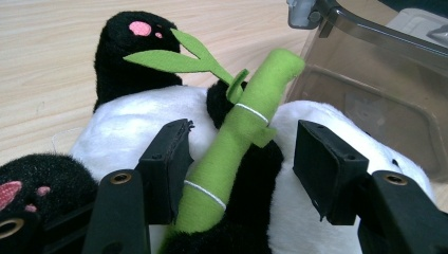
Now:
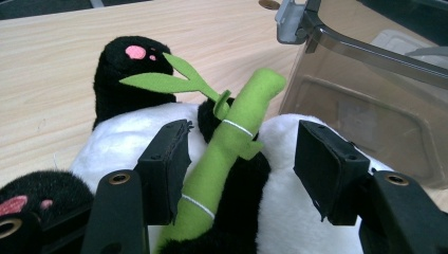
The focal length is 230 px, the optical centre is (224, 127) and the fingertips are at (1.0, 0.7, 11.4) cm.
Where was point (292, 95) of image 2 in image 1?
[299, 85]
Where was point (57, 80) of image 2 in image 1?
[57, 63]
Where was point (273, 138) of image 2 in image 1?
[286, 125]
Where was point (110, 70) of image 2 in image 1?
[113, 47]
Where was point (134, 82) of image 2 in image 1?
[140, 59]
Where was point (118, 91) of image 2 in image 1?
[121, 71]
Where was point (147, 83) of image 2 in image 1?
[154, 61]
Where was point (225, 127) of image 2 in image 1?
[239, 111]
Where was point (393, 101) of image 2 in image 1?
[401, 94]
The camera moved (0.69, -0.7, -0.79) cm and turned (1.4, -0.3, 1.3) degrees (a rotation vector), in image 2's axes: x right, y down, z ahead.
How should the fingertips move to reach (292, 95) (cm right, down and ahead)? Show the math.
Same point in image 1: (299, 85)
Lens distortion: small
With the camera's turn undone = (299, 85) rotated by (-1.4, 0.3, -1.3) degrees = (299, 89)
Parallax in x = 299 - 292 = 7 px, too small to triangulate
Depth: about 22.8 cm
Right of the camera = (x - centre x) * depth / focal length = (292 - 224) * 22.8 / 230 = 6.7 cm
Down from the camera = (y - centre y) * depth / focal length = (95 - 127) * 22.8 / 230 = -3.2 cm
From the fingertips = (right, down, depth) - fingertips = (6.7, -3.2, 22.8) - (1.0, 0.7, 11.4) = (5.7, -3.9, 11.4) cm
Would closing now pinch that exact spot? no
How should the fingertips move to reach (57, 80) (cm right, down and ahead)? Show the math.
Same point in image 1: (57, 63)
Lens distortion: small
With the camera's turn undone = (57, 63) rotated by (-1.4, 0.3, -1.3) degrees = (59, 73)
Parallax in y = 73 - 80 = -7 px, too small to triangulate
Depth: about 26.9 cm
Right of the camera: about -19.7 cm
Down from the camera: about -5.5 cm
From the fingertips = (right, down, depth) - fingertips = (-19.7, -5.5, 26.9) - (1.0, 0.7, 11.4) = (-20.7, -6.2, 15.5) cm
Would closing now pinch that exact spot? no
